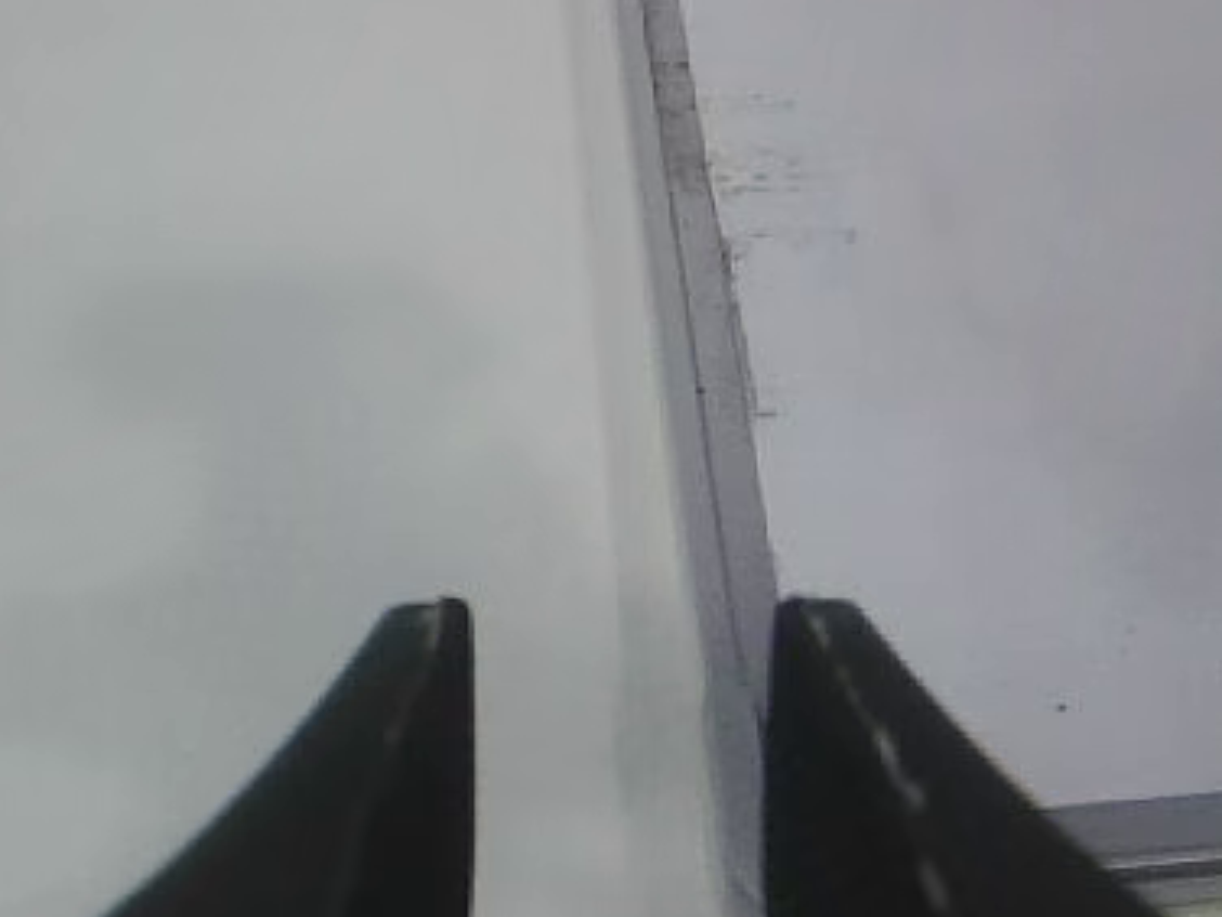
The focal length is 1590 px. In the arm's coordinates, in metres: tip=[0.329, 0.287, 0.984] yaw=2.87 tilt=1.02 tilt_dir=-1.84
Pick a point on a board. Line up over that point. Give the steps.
Board: pixel (1113, 284)
Spot straight below the gripper: below the picture
Offset right in the picture: about 0.120 m
Offset up in the picture: about 0.186 m
Picture right, in the arm's axes = (cos(yaw), sin(yaw)) = (cos(2.87), sin(2.87)) = (-0.963, 0.268)
Picture up, in the arm's axes = (-sin(yaw), cos(yaw)) = (-0.268, -0.963)
Move = offset right * picture right + offset up * picture up = 0.120 * (-0.963, 0.268) + 0.186 * (-0.268, -0.963) = (-0.165, -0.147) m
New position = tip + move = (0.329, 0.287) + (-0.165, -0.147) = (0.164, 0.140) m
Length of the move = sqrt((-0.165)^2 + (-0.147)^2) = 0.221 m
Lined up already (within 0.02 m)? 0.221 >= 0.02, so no
